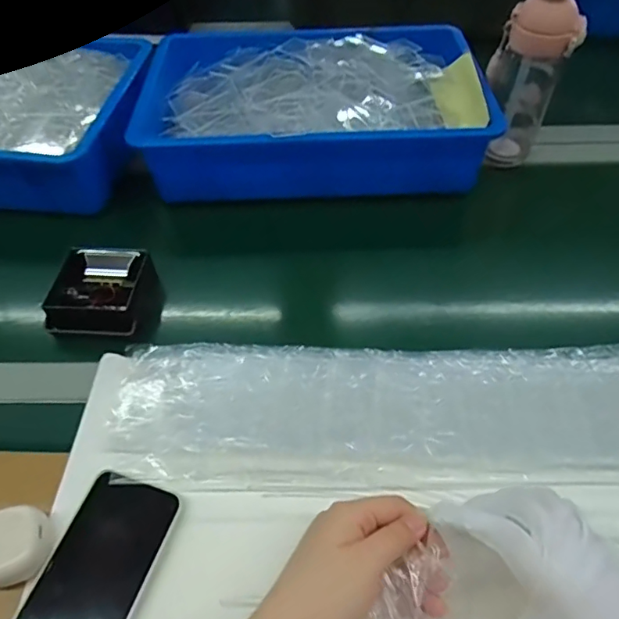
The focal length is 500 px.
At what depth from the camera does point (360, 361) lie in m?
0.442

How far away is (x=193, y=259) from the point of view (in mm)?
666

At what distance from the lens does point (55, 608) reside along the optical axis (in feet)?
1.118

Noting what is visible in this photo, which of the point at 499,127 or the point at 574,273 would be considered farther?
the point at 574,273

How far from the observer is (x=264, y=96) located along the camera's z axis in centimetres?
62.6

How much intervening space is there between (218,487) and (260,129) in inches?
16.83

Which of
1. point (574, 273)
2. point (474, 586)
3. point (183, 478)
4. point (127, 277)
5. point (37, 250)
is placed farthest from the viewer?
point (574, 273)

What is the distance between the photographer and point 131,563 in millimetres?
356

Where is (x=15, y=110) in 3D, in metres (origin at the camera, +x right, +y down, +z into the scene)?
(-0.342, -0.231, 0.580)

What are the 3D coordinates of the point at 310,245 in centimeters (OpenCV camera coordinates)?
(0.2, -9.2, 72.2)

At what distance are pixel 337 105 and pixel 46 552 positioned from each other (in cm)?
53.6

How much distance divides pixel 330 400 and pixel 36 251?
1.621 feet

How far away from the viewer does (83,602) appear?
1.120 ft

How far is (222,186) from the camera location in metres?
0.618

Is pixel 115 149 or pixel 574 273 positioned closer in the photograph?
pixel 115 149

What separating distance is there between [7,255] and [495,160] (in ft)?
2.187

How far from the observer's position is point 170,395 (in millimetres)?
425

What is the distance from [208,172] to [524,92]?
40.6cm

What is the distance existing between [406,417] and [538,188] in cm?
41.9

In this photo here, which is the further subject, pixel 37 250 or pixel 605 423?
pixel 37 250

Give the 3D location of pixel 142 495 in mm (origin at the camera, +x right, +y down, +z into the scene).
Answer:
(-128, 142, 382)

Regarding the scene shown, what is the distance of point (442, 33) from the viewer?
0.695m

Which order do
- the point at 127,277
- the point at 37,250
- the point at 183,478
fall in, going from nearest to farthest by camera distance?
the point at 183,478 → the point at 127,277 → the point at 37,250
